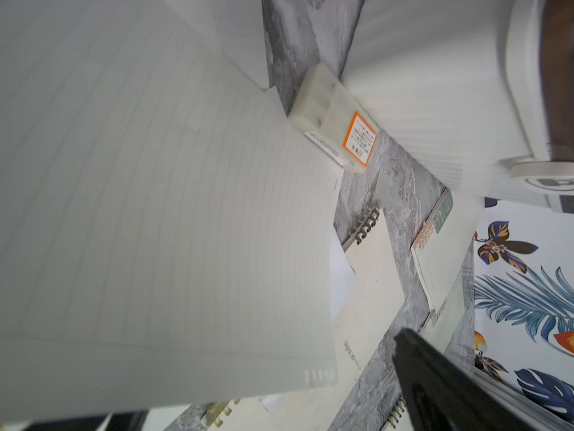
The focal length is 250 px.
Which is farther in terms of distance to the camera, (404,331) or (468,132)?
(468,132)

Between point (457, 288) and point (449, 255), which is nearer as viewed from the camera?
point (449, 255)

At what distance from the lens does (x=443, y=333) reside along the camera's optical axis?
0.54m

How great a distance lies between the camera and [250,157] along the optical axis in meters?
0.18

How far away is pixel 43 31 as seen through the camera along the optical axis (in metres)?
0.11

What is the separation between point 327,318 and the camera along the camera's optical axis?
0.936 ft

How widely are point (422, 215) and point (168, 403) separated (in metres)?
0.39

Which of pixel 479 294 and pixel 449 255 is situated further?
pixel 479 294

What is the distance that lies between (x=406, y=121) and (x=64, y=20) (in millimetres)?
249

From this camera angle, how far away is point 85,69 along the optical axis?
11.9cm

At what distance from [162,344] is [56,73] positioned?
0.16 metres

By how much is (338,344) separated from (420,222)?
8.39 inches

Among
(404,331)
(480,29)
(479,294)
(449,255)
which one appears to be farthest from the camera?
(479,294)

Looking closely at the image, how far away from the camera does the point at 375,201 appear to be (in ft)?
0.99

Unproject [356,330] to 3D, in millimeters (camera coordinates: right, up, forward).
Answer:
(89, -137, 325)

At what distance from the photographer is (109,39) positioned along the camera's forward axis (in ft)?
0.40

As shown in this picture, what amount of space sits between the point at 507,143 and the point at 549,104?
61 millimetres

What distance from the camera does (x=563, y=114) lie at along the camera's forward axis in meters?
0.15

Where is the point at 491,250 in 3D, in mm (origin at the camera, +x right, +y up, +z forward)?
(489, -78, 607)

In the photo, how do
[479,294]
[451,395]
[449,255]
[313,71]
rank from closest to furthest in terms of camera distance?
[451,395] → [313,71] → [449,255] → [479,294]

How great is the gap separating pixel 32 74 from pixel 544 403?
119.7 centimetres

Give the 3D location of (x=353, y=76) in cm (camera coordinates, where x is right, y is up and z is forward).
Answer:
(5.6, 11.1, 20.7)

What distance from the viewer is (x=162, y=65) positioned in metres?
0.14
